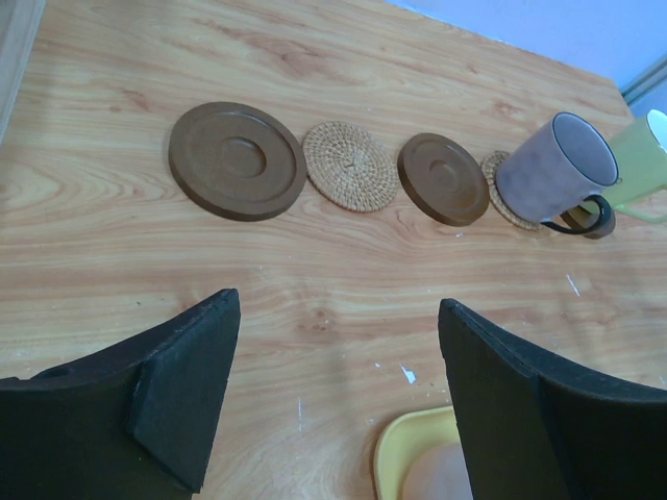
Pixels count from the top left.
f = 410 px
Q: How wide does the hand have to open to take the tan woven coaster located at (352, 171)? No need to be exact.
A: Approx. 0.10 m
Q: how far the tan woven coaster located at (352, 171) from the green mug located at (640, 146)
No need to be exact.
A: Approx. 0.31 m
